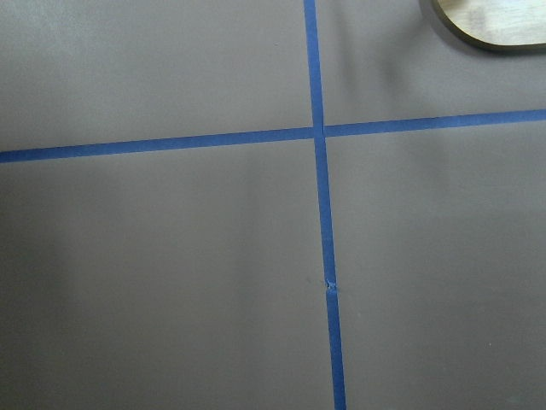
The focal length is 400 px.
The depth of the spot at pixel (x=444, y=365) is 0.339 m.
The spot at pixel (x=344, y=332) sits 0.340 m from the camera.
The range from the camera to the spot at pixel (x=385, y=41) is 0.340 m.
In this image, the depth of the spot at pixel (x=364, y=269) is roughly 0.340 m.
